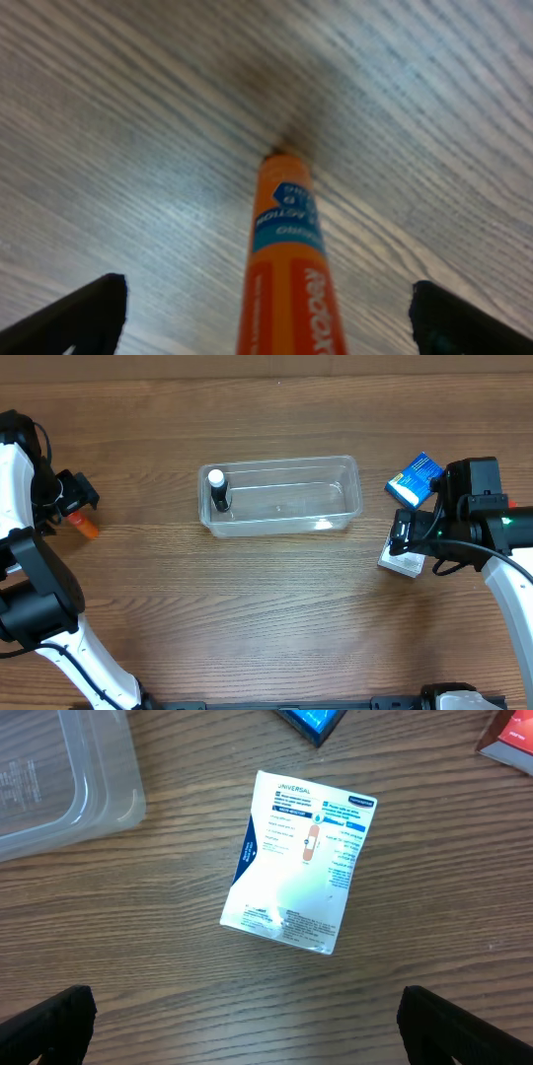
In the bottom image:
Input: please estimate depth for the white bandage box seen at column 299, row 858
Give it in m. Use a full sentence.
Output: The white bandage box seen at column 299, row 858 lies at roughly 0.210 metres from the camera.
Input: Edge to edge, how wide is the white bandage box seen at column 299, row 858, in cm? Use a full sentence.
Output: Edge to edge, the white bandage box seen at column 299, row 858 spans 7.3 centimetres.
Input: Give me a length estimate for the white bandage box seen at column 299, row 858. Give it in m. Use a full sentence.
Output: Measured end to end, the white bandage box seen at column 299, row 858 is approximately 0.106 metres.
